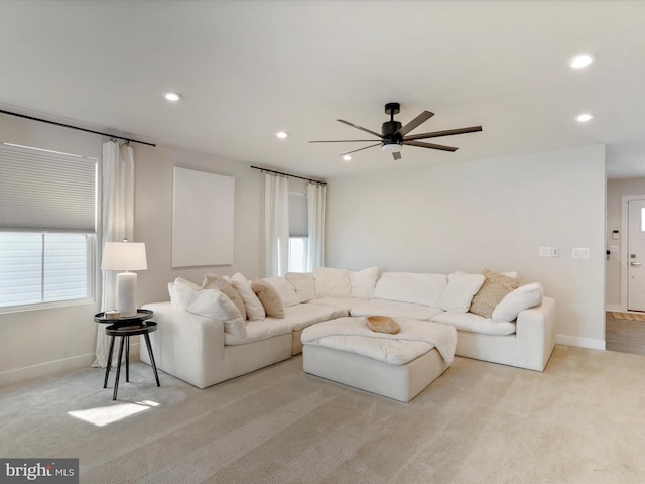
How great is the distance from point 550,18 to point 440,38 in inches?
21.7

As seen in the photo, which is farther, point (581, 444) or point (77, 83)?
point (77, 83)

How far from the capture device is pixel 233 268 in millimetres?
5234

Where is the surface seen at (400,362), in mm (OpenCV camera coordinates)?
(624, 962, 2855)

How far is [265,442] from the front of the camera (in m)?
2.30

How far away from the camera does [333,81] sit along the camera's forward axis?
265 centimetres

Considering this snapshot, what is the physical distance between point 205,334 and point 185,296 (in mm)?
553

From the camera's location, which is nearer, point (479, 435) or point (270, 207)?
point (479, 435)

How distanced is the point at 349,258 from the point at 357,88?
4100mm

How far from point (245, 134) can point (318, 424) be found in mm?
3043

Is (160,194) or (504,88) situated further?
(160,194)

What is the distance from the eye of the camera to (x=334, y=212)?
22.2 feet

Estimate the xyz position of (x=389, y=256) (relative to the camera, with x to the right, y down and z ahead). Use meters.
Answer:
(1.14, 0.25, 6.08)

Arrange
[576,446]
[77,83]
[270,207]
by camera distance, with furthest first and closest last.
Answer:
[270,207] > [77,83] > [576,446]

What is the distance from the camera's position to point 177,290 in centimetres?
360

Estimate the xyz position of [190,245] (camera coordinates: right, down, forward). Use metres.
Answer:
(-1.72, 0.05, 4.69)

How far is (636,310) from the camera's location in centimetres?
664

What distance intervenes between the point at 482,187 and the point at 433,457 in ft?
13.2

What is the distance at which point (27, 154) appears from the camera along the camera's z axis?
134 inches

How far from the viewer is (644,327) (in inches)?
219

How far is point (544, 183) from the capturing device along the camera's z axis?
15.4ft

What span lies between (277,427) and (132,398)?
4.38 feet

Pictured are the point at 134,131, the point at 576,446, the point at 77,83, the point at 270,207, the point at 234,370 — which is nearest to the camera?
the point at 576,446
